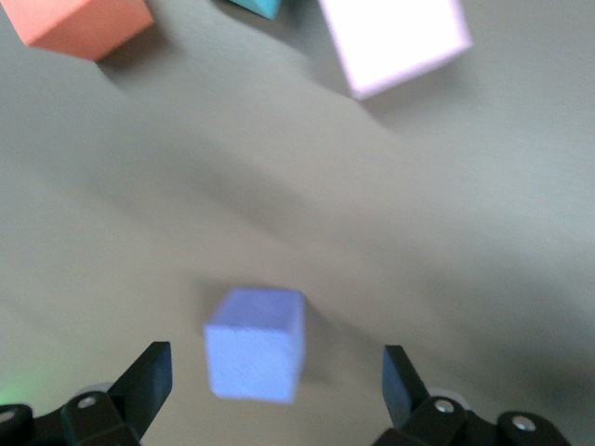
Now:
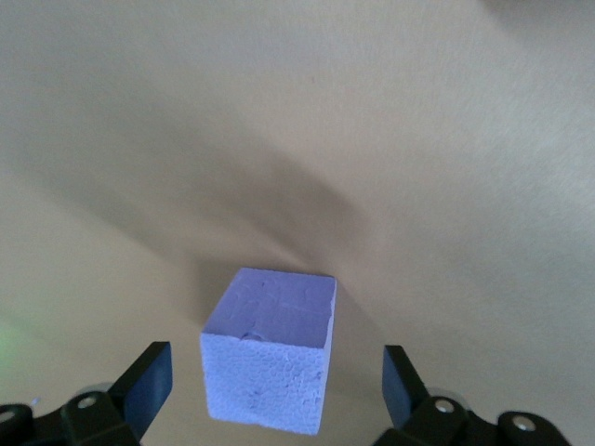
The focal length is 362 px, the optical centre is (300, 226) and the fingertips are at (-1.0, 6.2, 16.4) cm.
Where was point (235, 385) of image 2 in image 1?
[232, 366]
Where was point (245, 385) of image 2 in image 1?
[239, 366]
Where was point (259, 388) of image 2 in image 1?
[249, 368]
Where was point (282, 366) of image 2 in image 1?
[263, 349]
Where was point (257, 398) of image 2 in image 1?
[248, 376]
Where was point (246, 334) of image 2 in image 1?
[238, 327]
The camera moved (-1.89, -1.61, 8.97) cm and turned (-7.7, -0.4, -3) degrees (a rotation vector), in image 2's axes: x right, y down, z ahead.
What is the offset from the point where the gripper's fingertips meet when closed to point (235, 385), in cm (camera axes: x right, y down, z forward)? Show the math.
Same point in image 1: (232, 366)
Lens distortion: small
Corrected for the turn = (232, 366) rotated by (7.7, 0.4, 3) degrees = (232, 309)
Parallax in y = 309 - 385 = -76 px
Pixels from centre = 309 - 226 = 83 px
Depth = (focal length · move down - pixels from centre · move ahead) / parallax = (362 · (-1.61) - 83 · 8.97) / (-76) = (-582.82 - 744.51) / (-76) = -1327.33 / (-76) = 17.5 cm
Right of the camera = (x - centre x) · depth / focal length = (235 - 300) · 17.5 / 362 = -3.1 cm
Down from the camera = (y - centre y) · depth / focal length = (385 - 226) · 17.5 / 362 = 7.7 cm
Offset = (right, down, depth) - fingertips = (-3.1, 7.7, 17.5) - (-1.0, 6.2, 16.4) = (-2.1, 1.5, 1.1) cm
Would closing now pinch that exact spot? maybe
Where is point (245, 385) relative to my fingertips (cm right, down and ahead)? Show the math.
Same point in image 1: (239, 366)
Lens distortion: small
Corrected for the turn = (239, 366) rotated by (7.7, 0.4, 3) degrees = (238, 309)
Parallax in y = 309 - 385 = -76 px
Pixels from centre = 309 - 226 = 83 px
Depth = (focal length · move down - pixels from centre · move ahead) / parallax = (362 · (-1.61) - 83 · 8.97) / (-76) = (-582.82 - 744.51) / (-76) = -1327.33 / (-76) = 17.5 cm
Right of the camera = (x - centre x) · depth / focal length = (245 - 300) · 17.5 / 362 = -2.7 cm
Down from the camera = (y - centre y) · depth / focal length = (385 - 226) · 17.5 / 362 = 7.7 cm
Offset = (right, down, depth) - fingertips = (-2.7, 7.7, 17.5) - (-1.0, 6.2, 16.4) = (-1.7, 1.5, 1.1) cm
Would closing now pinch that exact spot? maybe
